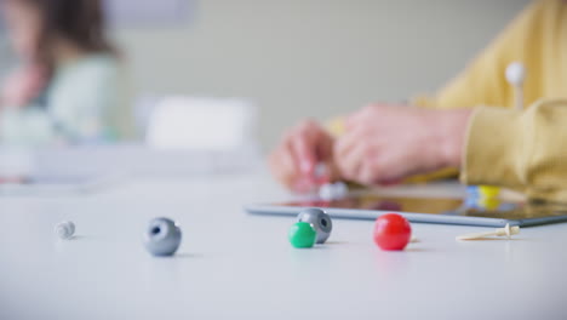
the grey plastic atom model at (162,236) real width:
2.2cm.
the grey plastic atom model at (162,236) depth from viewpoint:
58.7cm.
